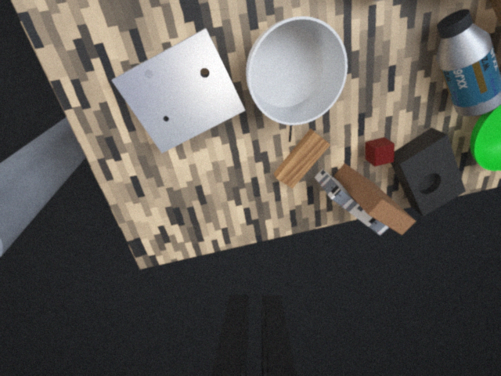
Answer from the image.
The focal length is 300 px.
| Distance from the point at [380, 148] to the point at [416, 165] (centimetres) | 6.1 cm |
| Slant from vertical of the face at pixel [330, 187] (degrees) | 0° |
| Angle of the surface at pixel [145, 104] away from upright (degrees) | 90° |
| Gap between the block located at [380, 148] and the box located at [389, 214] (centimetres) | 2.0 cm |
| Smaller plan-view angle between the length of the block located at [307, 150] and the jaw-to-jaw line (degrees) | 53° |
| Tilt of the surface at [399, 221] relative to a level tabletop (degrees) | 0° |
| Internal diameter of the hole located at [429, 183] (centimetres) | 3.3 cm |
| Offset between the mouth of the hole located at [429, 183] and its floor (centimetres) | 1.1 cm |
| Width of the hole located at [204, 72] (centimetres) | 1.0 cm |
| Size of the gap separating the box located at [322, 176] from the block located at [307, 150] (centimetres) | 2.3 cm |
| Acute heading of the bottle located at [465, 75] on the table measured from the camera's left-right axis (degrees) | 52° |
